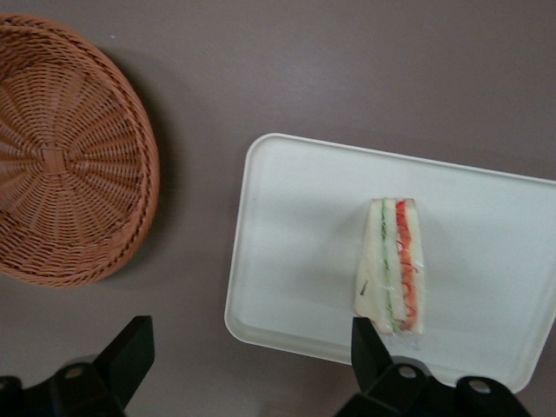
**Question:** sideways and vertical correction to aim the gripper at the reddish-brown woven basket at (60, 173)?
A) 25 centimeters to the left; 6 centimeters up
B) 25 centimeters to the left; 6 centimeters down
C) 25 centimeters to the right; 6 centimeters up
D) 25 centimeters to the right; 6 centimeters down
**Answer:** A) 25 centimeters to the left; 6 centimeters up

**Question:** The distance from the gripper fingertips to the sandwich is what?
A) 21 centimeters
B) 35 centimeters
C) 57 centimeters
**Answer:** A) 21 centimeters

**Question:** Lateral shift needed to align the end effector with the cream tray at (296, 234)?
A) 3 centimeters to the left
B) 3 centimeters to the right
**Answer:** B) 3 centimeters to the right

